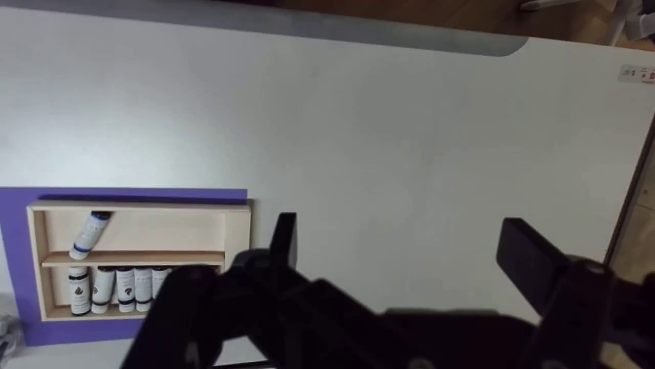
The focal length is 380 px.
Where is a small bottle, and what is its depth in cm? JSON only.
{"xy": [89, 233], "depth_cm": 52.1}
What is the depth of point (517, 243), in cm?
14.4
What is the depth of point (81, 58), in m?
0.47
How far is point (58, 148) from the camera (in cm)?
50.1
